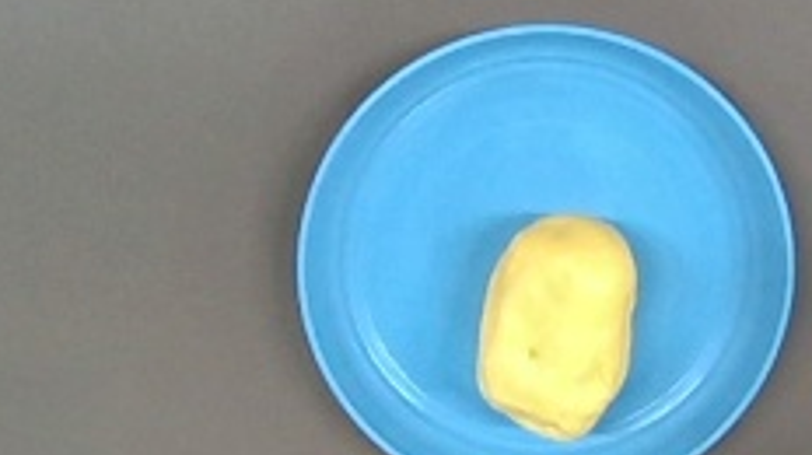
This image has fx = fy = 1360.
If a robot planned a grasp for the yellow potato assuming it was the size of the light-blue plate at (512, 127), would it overestimate or underestimate the object's width?
a. underestimate b. overestimate
Answer: b
Is it false that the light-blue plate at (512, 127) is smaller than the yellow potato in real life?
a. yes b. no
Answer: a
After turning this image 90 degrees to the left, is the yellow potato in the top or bottom half?
a. top b. bottom
Answer: a
